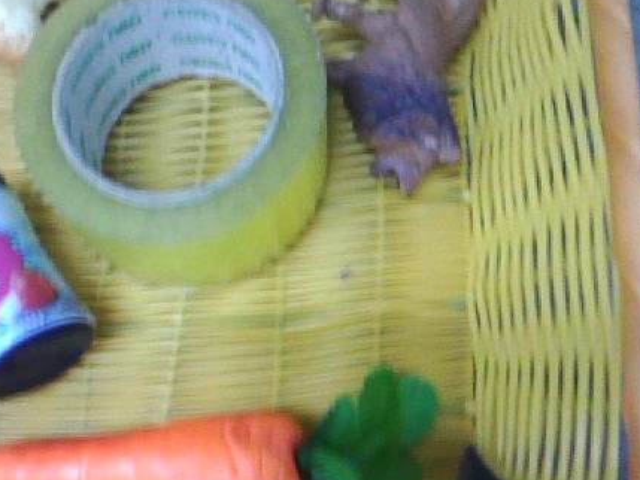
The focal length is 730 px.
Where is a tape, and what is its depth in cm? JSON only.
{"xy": [108, 45], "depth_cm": 27.8}
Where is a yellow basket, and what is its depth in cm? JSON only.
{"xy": [502, 283], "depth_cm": 27.4}
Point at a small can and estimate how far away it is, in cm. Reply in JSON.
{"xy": [14, 324], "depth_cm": 24.1}
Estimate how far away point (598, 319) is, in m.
0.236
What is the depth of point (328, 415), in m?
0.249
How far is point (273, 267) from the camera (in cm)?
29.6
